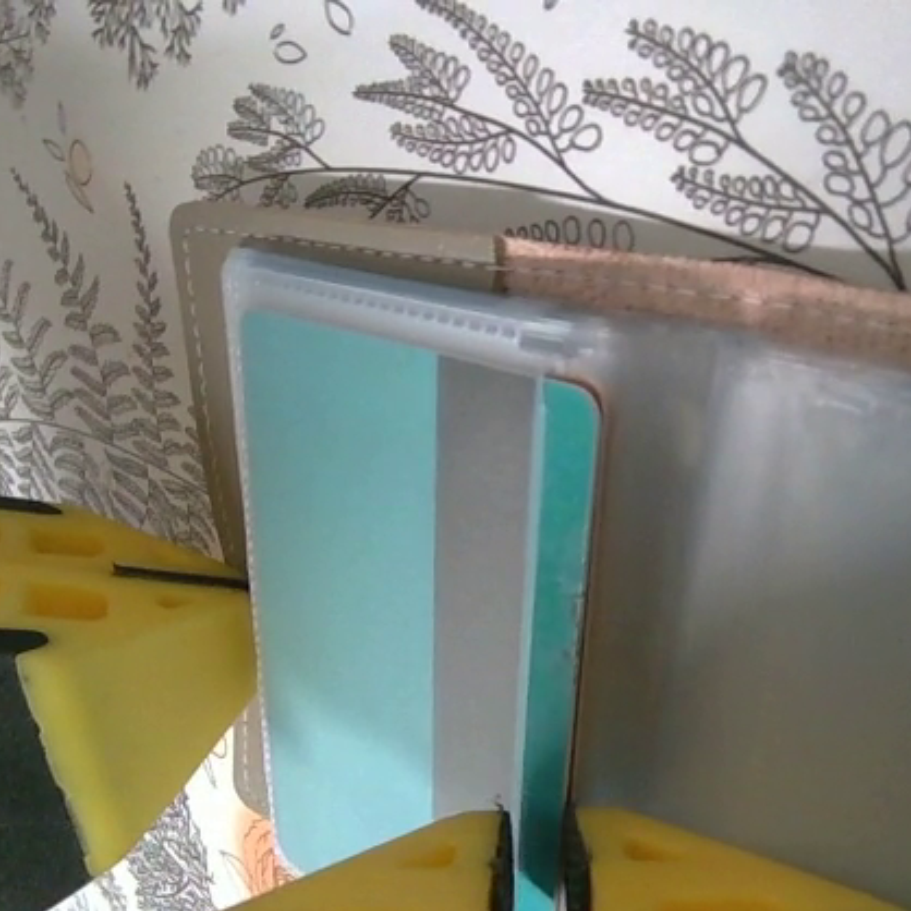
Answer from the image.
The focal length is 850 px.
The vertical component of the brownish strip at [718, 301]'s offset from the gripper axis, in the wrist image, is 0.057 m up.
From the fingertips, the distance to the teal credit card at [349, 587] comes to 0.038 m.
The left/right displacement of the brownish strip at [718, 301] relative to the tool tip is 0.016 m to the right.
